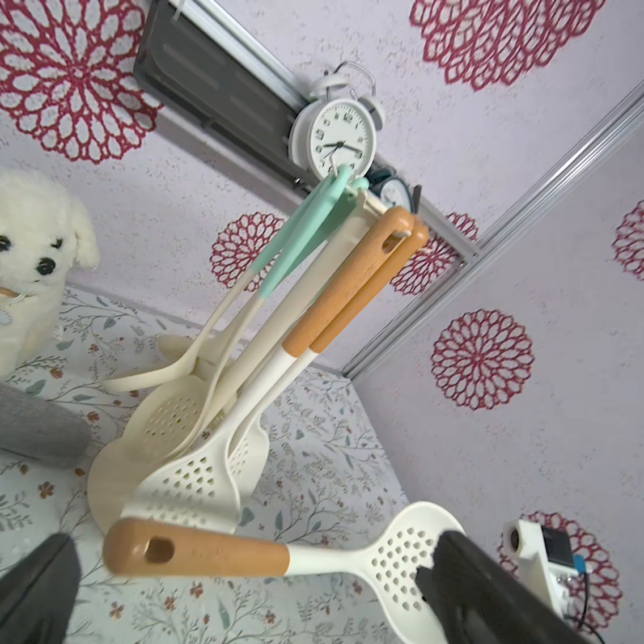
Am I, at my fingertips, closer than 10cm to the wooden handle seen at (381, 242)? no
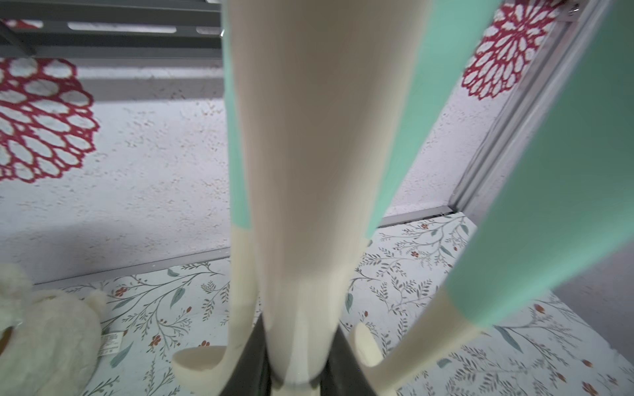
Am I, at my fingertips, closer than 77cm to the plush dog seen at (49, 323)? yes
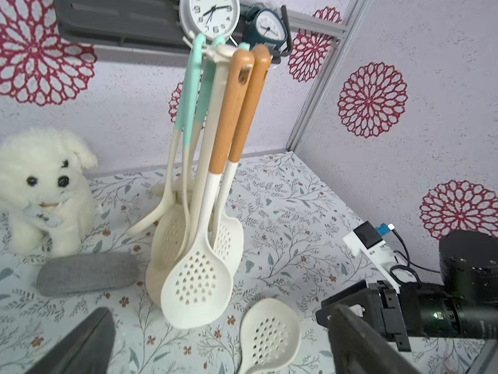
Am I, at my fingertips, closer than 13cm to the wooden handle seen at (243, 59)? no
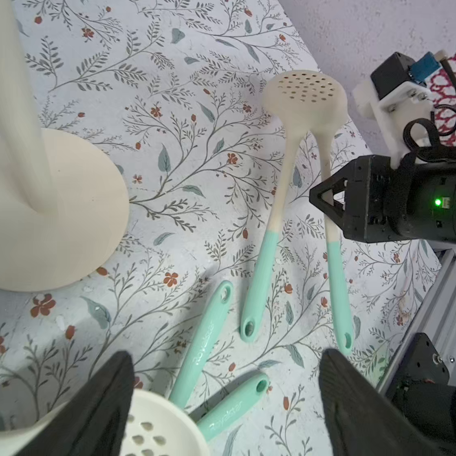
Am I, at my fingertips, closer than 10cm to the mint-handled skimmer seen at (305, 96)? no
